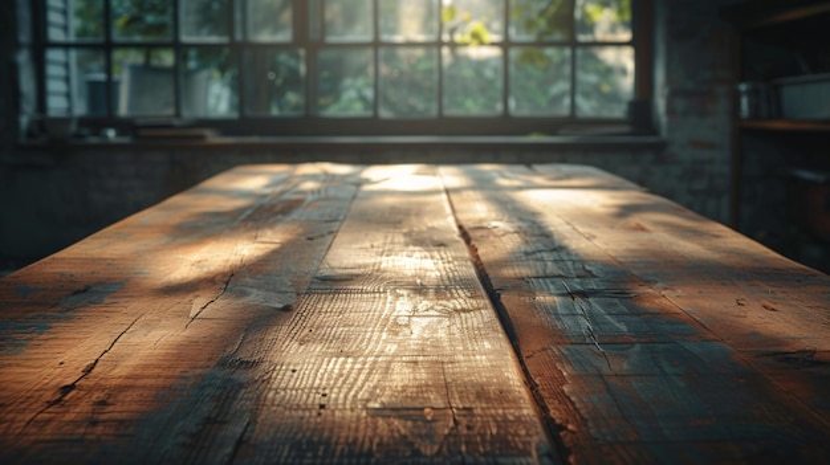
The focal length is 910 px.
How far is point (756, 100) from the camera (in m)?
4.648
